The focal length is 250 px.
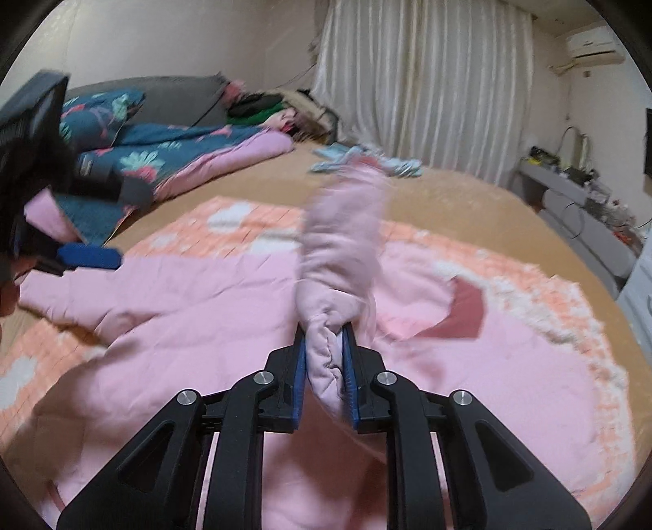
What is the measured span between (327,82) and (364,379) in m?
2.683

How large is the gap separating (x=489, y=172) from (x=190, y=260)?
8.894 feet

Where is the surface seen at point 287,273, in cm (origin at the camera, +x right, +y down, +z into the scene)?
(-4.7, 0.7, 31.8)

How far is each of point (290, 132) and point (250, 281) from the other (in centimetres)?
179.3

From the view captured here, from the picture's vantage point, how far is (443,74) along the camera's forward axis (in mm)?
1651

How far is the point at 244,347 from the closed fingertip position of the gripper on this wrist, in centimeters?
13.0

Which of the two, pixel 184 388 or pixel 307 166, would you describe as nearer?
pixel 184 388

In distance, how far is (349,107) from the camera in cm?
212.2

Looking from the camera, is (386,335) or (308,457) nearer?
(308,457)

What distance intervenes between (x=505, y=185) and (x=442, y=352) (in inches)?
106.60

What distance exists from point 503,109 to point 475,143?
20.53 inches

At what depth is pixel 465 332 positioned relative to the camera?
0.241m

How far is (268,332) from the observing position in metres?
0.245

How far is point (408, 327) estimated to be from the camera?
0.265 m

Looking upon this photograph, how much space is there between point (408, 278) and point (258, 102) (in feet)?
6.347

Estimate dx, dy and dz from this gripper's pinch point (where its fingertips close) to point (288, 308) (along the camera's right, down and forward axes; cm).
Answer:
(-4.1, 0.9, 14.4)

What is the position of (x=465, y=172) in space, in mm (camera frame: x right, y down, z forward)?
(1440, -972, 2123)

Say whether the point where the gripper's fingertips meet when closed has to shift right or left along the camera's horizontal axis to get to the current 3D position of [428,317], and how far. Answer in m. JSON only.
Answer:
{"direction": "right", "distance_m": 0.127}

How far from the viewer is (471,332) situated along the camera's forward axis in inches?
9.46

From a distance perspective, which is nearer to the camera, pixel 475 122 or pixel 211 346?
pixel 211 346

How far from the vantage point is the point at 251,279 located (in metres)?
0.306

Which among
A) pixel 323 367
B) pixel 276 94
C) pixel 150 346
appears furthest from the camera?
pixel 276 94

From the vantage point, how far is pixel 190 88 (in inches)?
49.69

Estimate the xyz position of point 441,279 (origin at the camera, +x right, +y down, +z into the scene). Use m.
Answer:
(0.162, 0.017, 0.321)

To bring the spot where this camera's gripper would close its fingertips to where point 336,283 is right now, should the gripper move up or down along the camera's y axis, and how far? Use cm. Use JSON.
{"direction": "up", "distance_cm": 3.0}

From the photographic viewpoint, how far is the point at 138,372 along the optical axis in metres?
0.173

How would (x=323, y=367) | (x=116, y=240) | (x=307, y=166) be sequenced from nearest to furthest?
(x=323, y=367) → (x=116, y=240) → (x=307, y=166)
